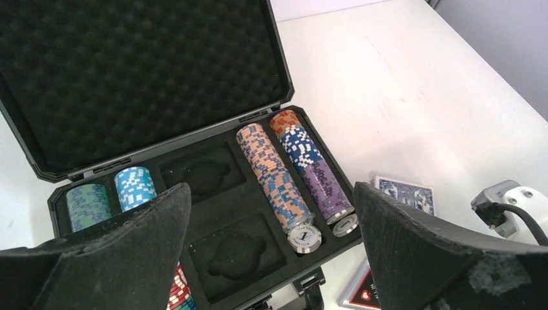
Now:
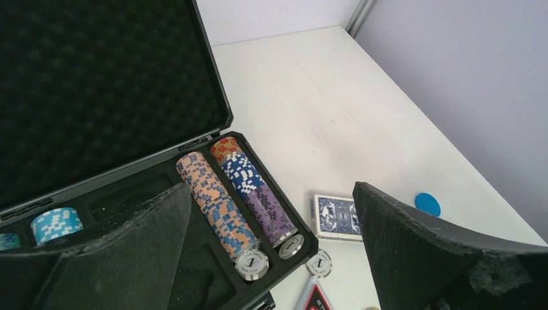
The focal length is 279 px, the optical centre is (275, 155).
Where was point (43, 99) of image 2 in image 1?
[126, 70]
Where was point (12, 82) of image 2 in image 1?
[103, 55]
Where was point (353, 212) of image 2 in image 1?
[418, 198]
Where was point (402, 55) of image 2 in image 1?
[495, 25]
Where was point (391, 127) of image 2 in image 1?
[473, 109]
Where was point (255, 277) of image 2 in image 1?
[307, 250]
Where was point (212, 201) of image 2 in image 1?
[269, 172]
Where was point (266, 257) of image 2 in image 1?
[319, 232]
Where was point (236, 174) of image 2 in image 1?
[294, 147]
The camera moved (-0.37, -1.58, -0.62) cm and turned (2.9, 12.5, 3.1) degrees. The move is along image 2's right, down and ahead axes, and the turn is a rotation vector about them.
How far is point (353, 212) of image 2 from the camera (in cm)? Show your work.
Same point in image 1: (418, 198)
Lens distortion: small
With the camera's turn undone = (418, 198) rotated by (-2.9, -12.5, -3.1) degrees = (351, 203)
Disparity in y = 203 - 212 = -9 px, too small to triangulate
Depth ≈ 43.8 cm
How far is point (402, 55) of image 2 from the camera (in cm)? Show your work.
Same point in image 1: (495, 25)
Lens distortion: small
With the camera's turn undone = (495, 25) rotated by (-2.9, -12.5, -3.1) degrees = (401, 48)
Disparity in y = 48 - 55 = -7 px, too small to triangulate
Depth ≈ 71.6 cm
